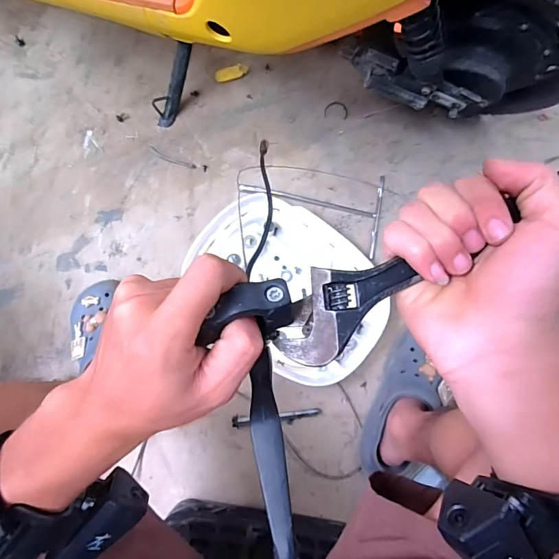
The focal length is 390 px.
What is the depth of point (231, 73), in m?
0.85
